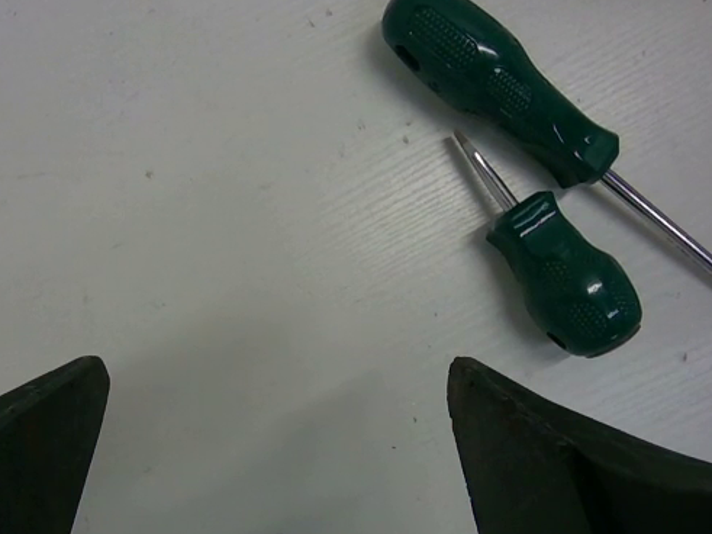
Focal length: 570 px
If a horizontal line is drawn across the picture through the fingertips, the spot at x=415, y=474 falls below it.
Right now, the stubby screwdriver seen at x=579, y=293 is 11.1 cm from the gripper tips.
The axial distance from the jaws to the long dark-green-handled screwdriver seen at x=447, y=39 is 10.8 cm.
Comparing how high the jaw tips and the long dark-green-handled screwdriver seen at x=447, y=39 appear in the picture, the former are lower.
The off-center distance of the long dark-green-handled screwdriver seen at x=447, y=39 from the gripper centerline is 5.7 cm to the right.
